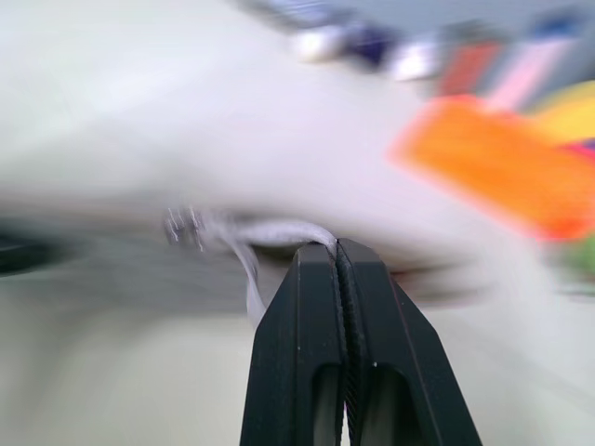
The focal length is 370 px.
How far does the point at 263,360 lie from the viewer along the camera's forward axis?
0.199ft

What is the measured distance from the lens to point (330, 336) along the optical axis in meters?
0.062

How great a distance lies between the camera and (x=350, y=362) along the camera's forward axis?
64 millimetres

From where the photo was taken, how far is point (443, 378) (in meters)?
0.059

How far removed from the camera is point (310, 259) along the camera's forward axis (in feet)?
0.268

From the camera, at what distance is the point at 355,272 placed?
0.248 ft

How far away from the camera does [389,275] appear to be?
0.075 m

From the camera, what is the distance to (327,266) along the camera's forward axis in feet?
0.260

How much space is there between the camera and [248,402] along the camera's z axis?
0.182ft
